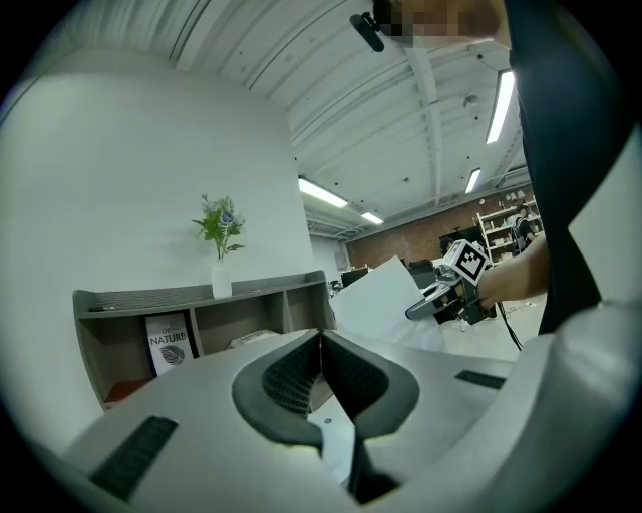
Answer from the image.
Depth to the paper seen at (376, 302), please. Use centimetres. Looks like 30.5 centimetres.
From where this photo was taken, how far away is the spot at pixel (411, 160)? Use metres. Around 2.311 metres.
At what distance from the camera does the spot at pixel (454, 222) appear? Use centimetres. The spot at pixel (454, 222) sits about 395.1 centimetres away.
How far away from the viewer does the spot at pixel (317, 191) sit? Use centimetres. I'd say 211.8 centimetres.
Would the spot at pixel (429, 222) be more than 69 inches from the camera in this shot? yes
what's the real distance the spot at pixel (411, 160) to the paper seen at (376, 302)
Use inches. About 125.3 inches, straight-line.
